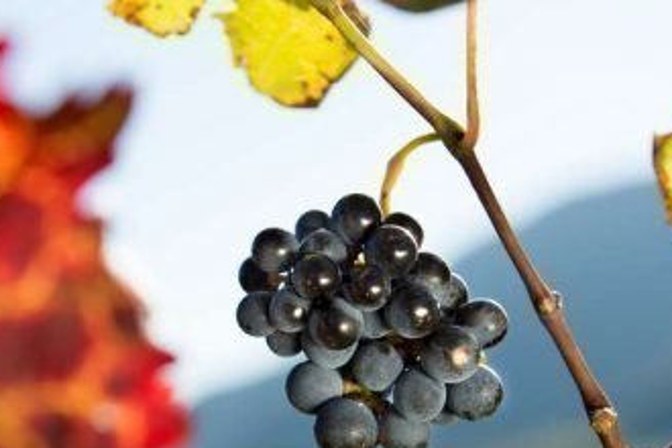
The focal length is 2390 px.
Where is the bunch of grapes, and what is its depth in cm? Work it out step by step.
Pixel: (371, 328)
Edges: (271, 229), (461, 418)
Apparent size = √((461 - 271)² + (418 - 229)²) = 268 px
True size ≈ 6.5 cm
Depth = focal length × true size / apparent size = 2390 × 6.5 / 268 = 58.0 cm
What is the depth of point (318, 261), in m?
0.574
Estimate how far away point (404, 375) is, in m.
0.580
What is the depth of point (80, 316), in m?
0.321
